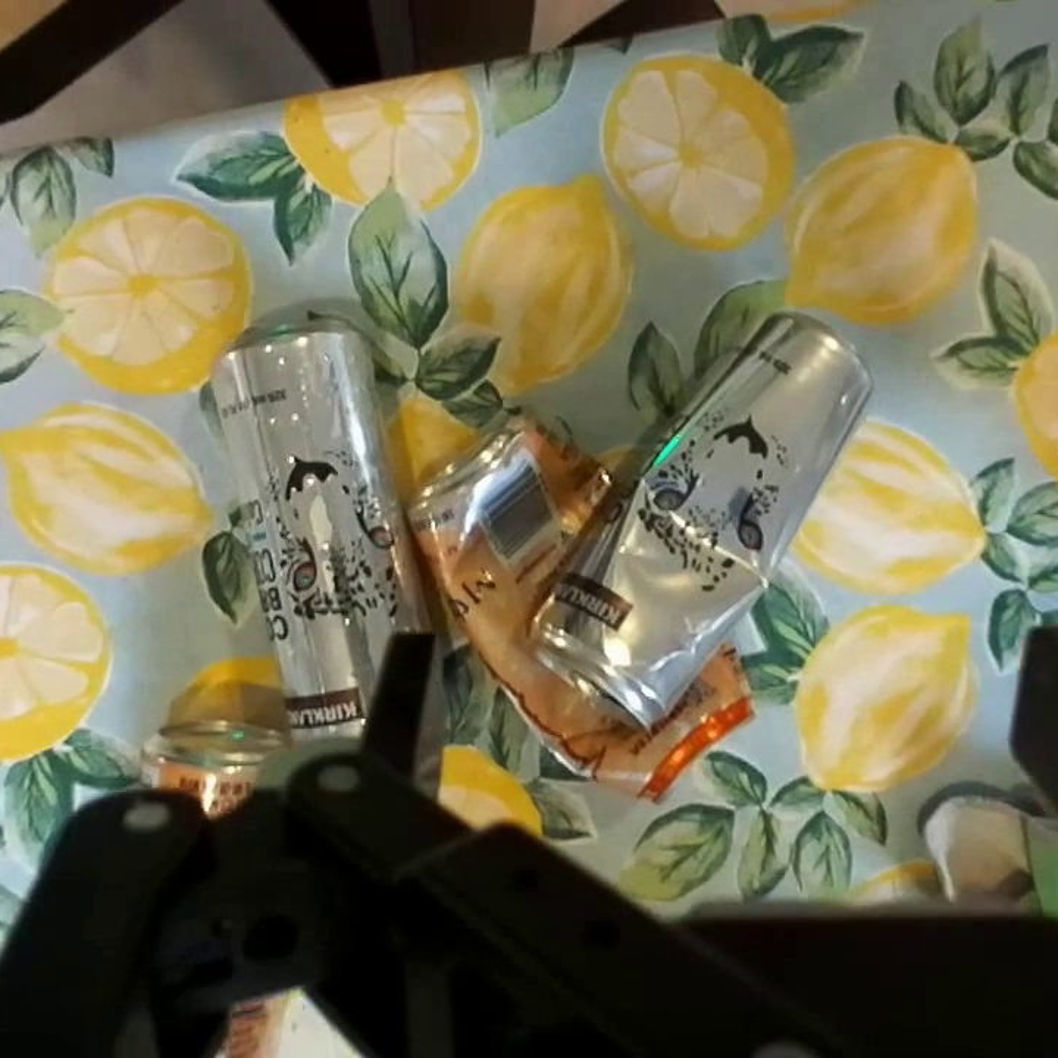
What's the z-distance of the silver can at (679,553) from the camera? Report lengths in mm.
364 mm

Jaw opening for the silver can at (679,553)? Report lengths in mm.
58 mm

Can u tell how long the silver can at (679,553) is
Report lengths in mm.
150 mm

